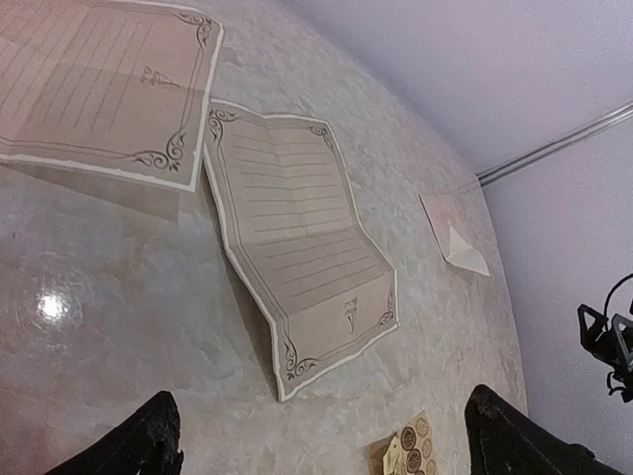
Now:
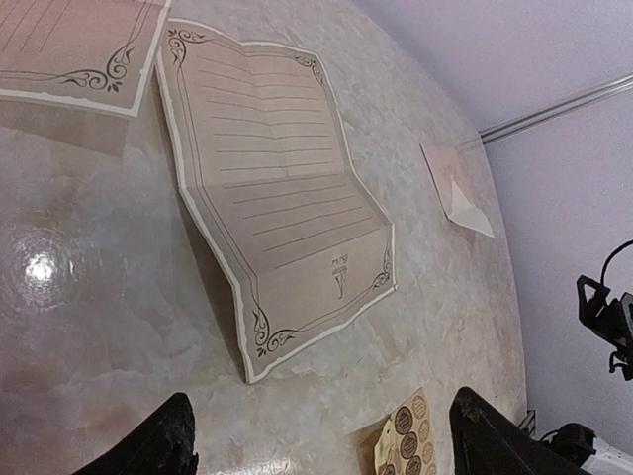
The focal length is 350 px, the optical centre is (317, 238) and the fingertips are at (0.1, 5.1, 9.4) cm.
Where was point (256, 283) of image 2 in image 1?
[287, 322]
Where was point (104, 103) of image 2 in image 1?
[168, 180]
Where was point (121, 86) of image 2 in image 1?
[179, 166]
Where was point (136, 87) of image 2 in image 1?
[192, 167]
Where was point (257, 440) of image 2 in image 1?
[286, 449]
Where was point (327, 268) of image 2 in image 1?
[341, 309]
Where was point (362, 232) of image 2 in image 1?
[369, 278]
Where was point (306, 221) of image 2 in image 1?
[323, 270]
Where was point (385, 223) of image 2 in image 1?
[388, 269]
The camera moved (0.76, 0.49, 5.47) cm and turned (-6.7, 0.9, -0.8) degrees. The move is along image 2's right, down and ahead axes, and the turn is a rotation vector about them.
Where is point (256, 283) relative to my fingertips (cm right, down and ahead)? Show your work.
Match in image 1: (287, 322)
Lens distortion: small
With the camera's turn undone = (287, 322) rotated by (6.7, -0.9, 0.8) degrees = (281, 279)
Parallax in x = 281 - 256 = 25 px
Pixels from centre = 281 - 317 = -36 px
Depth = (focal length · move right - pixels from centre · move ahead) / parallax = (350 · 0.76 - (-36) · 5.47) / 25 = (266 - (-196.92)) / 25 = 462.92 / 25 = 18.5 cm
Right of the camera = (x - centre x) · depth / focal length = (256 - 317) · 18.5 / 350 = -3.2 cm
Down from the camera = (y - centre y) · depth / focal length = (283 - 238) · 18.5 / 350 = 2.4 cm
From the fingertips = (right, down, depth) - fingertips = (-3.2, 2.4, 18.5) - (0.1, 5.1, 9.4) = (-3.3, -2.7, 9.1) cm
Would closing now pinch that exact spot? no
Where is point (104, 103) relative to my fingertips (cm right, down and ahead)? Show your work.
Match in image 1: (168, 180)
Lens distortion: too large to triangulate
Depth ≈ 13.6 cm
Right of the camera ≈ -10.1 cm
Down from the camera ≈ -6.4 cm
From the fingertips = (right, down, depth) - fingertips = (-10.1, -6.4, 13.6) - (0.1, 5.1, 9.4) = (-10.2, -11.5, 4.2) cm
Would closing now pinch that exact spot? no
